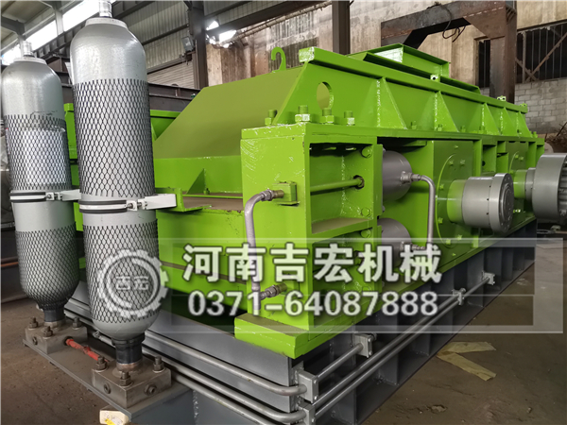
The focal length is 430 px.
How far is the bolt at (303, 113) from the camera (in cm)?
180.3
